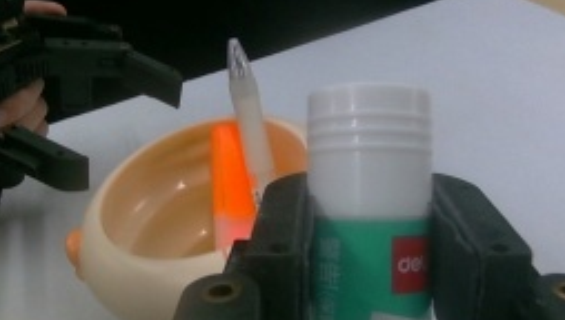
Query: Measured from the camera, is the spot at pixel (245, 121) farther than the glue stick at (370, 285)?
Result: Yep.
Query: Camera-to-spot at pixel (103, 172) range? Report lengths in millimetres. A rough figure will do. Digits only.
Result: 394
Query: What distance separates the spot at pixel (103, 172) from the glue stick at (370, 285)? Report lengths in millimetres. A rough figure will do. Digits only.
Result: 349
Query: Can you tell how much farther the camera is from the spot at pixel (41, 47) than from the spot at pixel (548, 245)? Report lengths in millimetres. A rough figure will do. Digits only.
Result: 61
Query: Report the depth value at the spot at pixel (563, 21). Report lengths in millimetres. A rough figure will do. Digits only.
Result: 411
